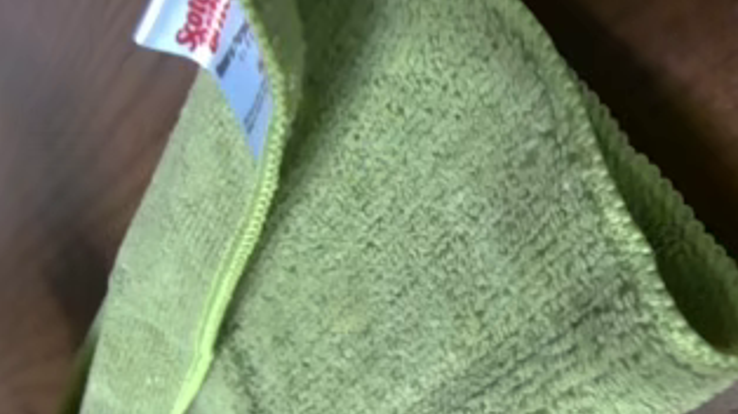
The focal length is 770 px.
The camera depth at point (659,302) is 11 centimeters.
The 3D distance between point (410,229) and point (497,337) comes to 3 centimeters.
From the look of it, point (410,229) is 15 centimeters from the camera.
Point (128,22) appears at a camera distance of 25 centimeters.
The distance separating point (128,22) and point (659,302) is roughly 20 centimeters.
From the camera's viewpoint, the closer of point (497,337) and point (113,12) is point (497,337).
From the viewpoint of this photo, point (567,205) is 12 centimeters away.
From the look of it, point (577,269) is 12 centimeters from the camera.
